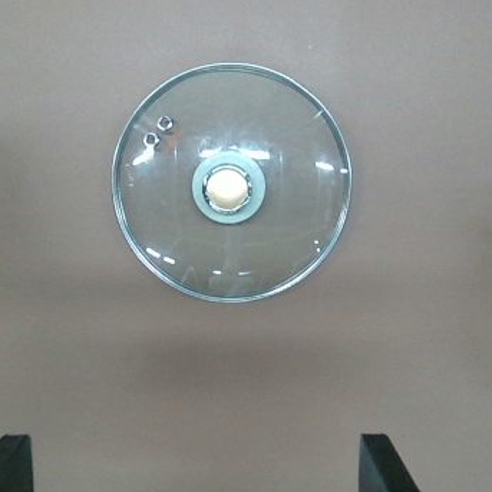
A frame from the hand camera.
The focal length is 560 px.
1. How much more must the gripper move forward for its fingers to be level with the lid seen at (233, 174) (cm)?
Roughly 35.2cm
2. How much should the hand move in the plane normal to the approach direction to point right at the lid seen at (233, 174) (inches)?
Right 0.4in, up 3.5in
